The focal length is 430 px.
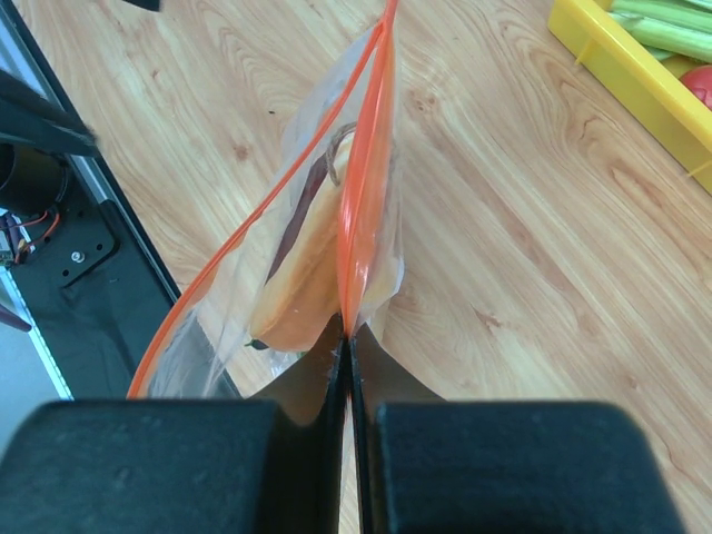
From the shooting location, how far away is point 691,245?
1.067 ft

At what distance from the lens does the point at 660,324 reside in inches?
12.60

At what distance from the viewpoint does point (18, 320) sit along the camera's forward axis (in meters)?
0.385

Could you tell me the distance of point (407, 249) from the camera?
35.8 centimetres

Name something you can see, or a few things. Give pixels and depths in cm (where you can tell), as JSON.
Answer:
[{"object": "zip strip", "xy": [354, 268], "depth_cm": 12.4}, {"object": "tan rind", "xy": [302, 289]}, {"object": "bag", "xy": [317, 238]}]

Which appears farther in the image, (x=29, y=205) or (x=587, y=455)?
(x=29, y=205)

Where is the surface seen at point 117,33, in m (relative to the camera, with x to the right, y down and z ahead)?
(-0.240, -0.238, 0.437)

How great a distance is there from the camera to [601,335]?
32.5cm

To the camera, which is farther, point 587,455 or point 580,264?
point 580,264

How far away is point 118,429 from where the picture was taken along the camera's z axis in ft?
0.107

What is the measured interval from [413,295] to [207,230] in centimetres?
19.2

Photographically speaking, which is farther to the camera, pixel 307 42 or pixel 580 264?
pixel 307 42

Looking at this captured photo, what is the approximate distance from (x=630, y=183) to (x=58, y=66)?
1.821 ft

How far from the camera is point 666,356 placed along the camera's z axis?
0.316m

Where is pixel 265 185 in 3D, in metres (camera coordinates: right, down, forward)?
(-0.077, -0.072, 0.387)

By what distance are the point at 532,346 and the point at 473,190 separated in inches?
5.23

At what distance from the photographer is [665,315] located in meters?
0.320

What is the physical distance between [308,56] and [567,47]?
22.6 cm
